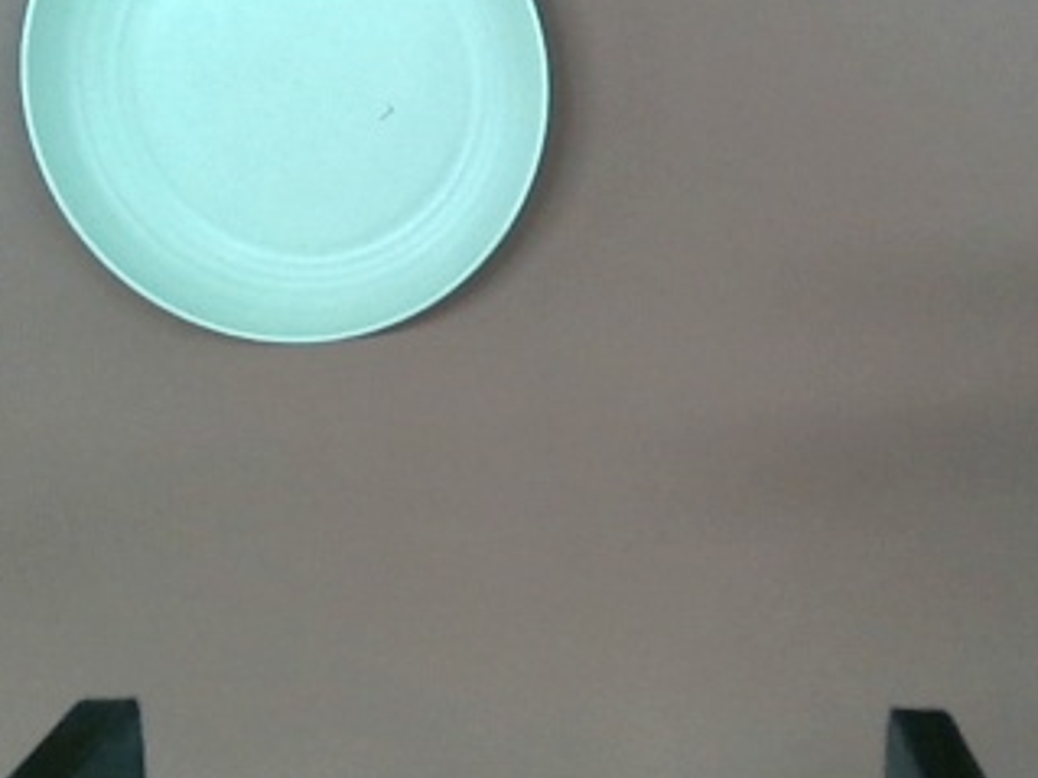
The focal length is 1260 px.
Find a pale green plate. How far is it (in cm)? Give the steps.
Location: (287, 83)
Edge pixels: (24, 79), (548, 79)
Apparent size = 548 - 24 = 524 px
Real size ≈ 22.6 cm
Distance from the camera = focal length × real size / apparent size = 1260 × 22.6 / 524 = 54.3 cm
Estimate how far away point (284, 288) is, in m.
0.580
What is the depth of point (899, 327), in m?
0.605
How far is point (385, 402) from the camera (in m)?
0.604
